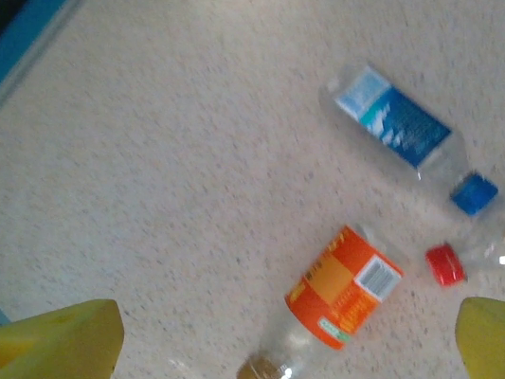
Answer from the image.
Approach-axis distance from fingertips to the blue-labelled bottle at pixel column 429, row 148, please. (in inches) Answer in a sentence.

The forward offset of the blue-labelled bottle at pixel column 429, row 148 from the gripper's fingertips along the gripper's axis is 7.6 inches.

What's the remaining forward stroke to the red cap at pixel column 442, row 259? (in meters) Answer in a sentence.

Measured along the approach axis, the fingertips are short of the red cap at pixel column 442, row 259 by 0.148 meters.

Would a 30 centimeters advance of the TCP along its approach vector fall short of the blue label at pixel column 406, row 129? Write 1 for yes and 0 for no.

0

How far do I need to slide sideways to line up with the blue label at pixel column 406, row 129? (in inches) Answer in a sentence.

The TCP must translate sideways to align with the blue label at pixel column 406, row 129, by 3.7 inches right.

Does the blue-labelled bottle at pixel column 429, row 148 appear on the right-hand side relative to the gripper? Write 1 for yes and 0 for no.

1

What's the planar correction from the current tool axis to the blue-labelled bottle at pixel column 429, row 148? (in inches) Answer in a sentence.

To center the blue-labelled bottle at pixel column 429, row 148 on the tool axis, the gripper moves 4.3 inches right and 1.2 inches down.

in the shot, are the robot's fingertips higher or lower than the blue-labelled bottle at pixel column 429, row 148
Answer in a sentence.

The robot's fingertips are lower in the shot.

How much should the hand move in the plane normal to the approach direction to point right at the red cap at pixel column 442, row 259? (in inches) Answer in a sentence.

The alignment correction needed for the red cap at pixel column 442, row 259 in the gripper frame is 4.5 inches right and 3.9 inches down.

